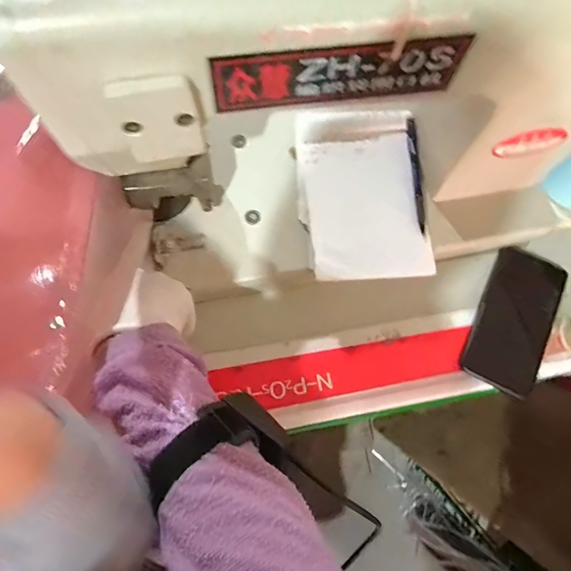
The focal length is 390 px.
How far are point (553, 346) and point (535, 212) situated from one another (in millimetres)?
150

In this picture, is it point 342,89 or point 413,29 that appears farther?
point 342,89

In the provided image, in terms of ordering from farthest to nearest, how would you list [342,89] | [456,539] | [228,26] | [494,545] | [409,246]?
[456,539] > [494,545] > [409,246] > [342,89] > [228,26]

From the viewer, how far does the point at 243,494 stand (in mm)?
227

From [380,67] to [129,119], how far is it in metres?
0.164

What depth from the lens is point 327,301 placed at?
449 millimetres

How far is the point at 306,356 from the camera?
1.425 feet

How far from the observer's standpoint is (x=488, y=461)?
0.834 m

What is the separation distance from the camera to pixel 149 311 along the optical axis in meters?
0.328

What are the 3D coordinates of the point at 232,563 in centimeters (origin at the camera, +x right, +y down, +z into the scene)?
(-2.7, 14.3, 20.4)

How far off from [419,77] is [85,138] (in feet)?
0.765

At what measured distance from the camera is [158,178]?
13.91 inches

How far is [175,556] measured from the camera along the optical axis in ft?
0.696

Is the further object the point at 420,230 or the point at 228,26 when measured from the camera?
the point at 420,230

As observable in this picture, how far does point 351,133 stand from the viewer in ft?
1.476

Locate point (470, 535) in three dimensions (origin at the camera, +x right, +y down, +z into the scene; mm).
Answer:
(361, 488, 780)

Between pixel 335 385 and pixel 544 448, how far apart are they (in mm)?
652

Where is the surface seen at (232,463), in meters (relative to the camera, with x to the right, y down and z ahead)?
(-0.032, 0.107, 0.238)

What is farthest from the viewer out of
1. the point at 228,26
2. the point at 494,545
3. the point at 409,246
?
the point at 494,545

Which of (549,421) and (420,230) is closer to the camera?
(420,230)

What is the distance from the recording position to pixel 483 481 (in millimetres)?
818

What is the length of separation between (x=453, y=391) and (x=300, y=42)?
0.372 m

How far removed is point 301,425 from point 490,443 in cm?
62.8
